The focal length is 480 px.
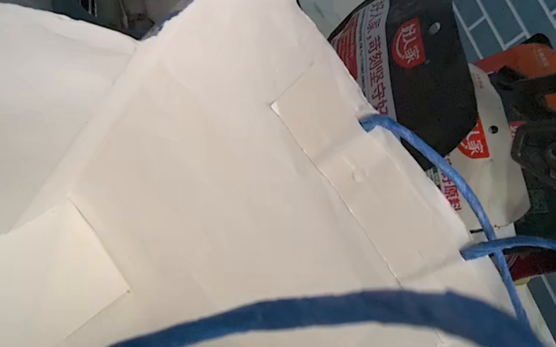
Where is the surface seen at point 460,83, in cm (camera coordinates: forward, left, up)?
(30.2, -12.0, 5.5)

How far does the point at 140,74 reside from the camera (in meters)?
0.20

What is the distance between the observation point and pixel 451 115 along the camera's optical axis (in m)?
0.30

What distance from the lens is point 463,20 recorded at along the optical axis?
32.50 inches

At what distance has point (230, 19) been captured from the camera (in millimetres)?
184

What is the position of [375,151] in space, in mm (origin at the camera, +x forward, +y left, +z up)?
(185, -39, 8)

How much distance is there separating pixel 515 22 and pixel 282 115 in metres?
0.73

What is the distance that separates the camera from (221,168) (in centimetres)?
22.1

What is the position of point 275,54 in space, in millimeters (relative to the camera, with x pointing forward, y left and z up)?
(186, 1, 44)

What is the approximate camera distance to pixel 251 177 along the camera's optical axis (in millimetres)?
217

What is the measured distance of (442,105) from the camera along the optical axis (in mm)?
307

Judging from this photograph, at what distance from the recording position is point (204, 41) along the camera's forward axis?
18.7 cm

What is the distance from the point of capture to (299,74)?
0.19 meters
